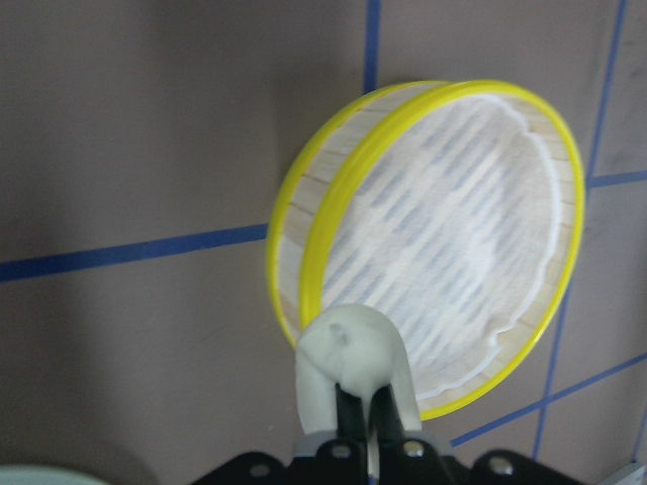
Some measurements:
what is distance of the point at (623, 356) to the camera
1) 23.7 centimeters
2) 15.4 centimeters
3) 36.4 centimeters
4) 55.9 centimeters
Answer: 4
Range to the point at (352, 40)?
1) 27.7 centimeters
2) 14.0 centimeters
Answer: 1
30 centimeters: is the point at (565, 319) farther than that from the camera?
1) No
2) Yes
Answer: 2
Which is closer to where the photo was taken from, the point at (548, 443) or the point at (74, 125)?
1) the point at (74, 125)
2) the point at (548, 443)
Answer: 1
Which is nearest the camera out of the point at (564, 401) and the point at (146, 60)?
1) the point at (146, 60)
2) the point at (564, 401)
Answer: 1
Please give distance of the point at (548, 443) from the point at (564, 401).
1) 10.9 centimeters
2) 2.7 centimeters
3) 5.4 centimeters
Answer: 3
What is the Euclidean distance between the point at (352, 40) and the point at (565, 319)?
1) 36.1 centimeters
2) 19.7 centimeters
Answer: 1
